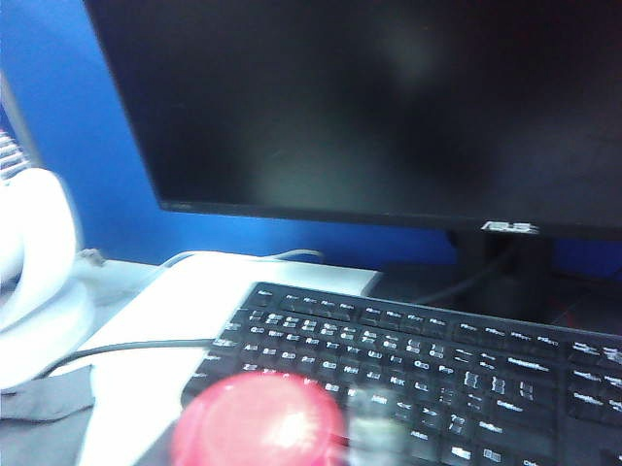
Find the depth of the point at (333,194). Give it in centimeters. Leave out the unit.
33.9

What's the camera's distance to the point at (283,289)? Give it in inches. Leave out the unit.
17.5

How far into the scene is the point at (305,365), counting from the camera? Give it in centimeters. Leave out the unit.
36.5

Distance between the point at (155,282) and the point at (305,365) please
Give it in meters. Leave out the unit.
0.272

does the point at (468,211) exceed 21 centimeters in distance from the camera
Yep.

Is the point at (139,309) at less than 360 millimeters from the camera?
Nope.

